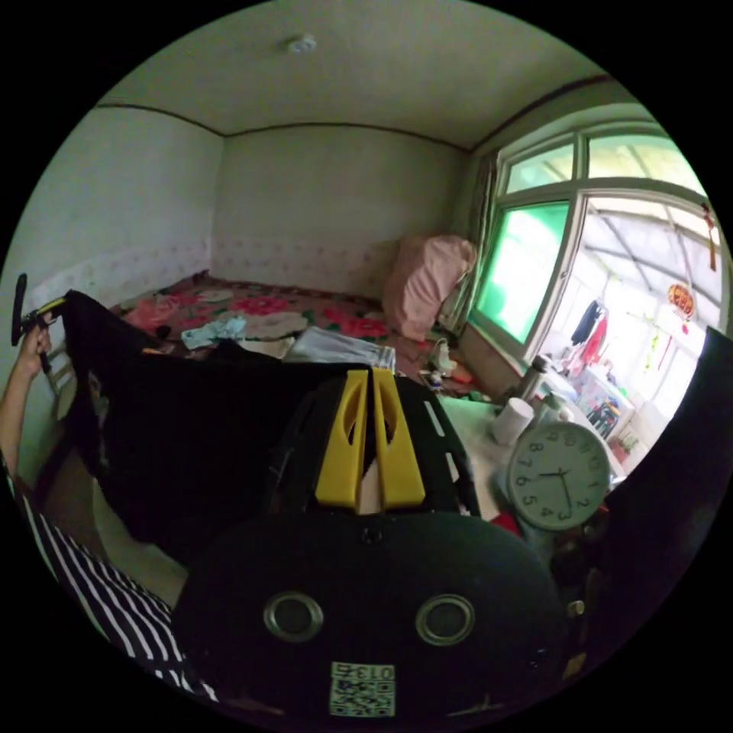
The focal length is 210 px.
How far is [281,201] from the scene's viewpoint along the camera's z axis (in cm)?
198.2

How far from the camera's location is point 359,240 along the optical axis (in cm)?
226.4

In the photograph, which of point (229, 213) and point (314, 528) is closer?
point (314, 528)

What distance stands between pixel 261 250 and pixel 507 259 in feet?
9.08

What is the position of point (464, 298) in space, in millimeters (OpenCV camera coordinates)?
(883, -699, 1814)

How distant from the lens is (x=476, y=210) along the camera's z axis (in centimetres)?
151.2

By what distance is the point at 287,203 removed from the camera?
2.00m

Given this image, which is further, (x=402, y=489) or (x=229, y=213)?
(x=229, y=213)

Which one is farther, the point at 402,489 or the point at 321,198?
the point at 321,198

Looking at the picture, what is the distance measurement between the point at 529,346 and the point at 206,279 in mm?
3626

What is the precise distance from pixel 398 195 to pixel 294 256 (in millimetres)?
1464

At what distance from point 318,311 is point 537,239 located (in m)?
2.03

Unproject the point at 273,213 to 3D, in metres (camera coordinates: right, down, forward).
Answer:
(-1.177, -1.960, 2.051)

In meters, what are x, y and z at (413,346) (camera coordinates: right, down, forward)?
(0.375, -0.233, 1.807)

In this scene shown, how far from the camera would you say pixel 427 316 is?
6.232 feet

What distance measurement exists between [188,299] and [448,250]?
259.3cm

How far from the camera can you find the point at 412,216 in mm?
2077

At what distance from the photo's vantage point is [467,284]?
1769 millimetres

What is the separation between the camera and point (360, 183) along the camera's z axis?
1.90m

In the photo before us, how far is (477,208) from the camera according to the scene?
1.49m

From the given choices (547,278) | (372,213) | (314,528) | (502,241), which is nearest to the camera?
(314,528)

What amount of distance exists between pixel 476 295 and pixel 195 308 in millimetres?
2670

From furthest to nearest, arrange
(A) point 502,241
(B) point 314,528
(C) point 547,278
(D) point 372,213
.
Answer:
(D) point 372,213, (A) point 502,241, (C) point 547,278, (B) point 314,528
